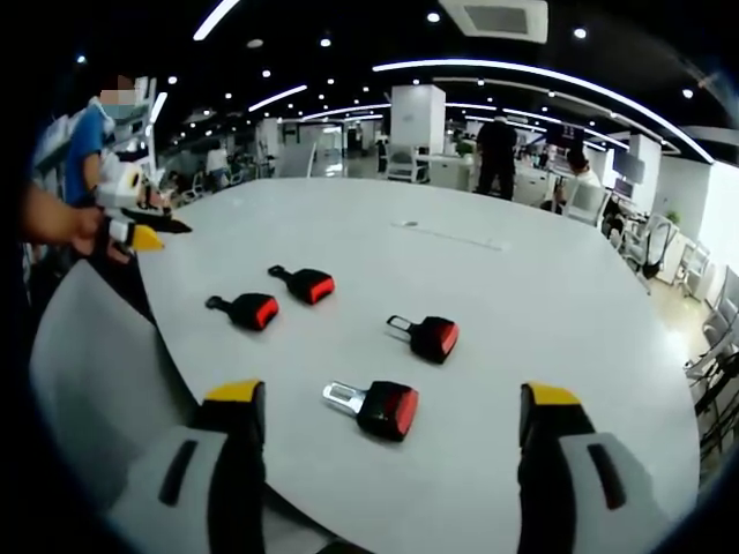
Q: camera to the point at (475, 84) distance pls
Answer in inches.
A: It's about 151.3 in away.
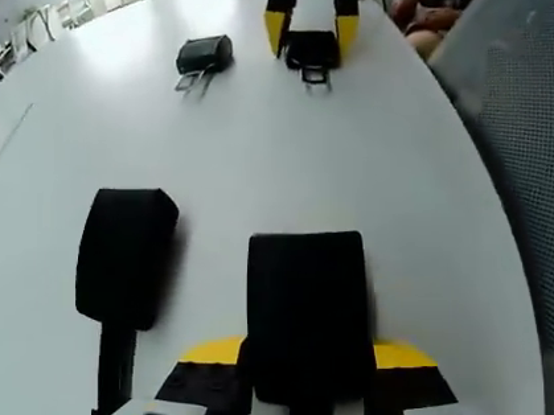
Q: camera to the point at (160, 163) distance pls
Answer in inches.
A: It's about 7.4 in away.
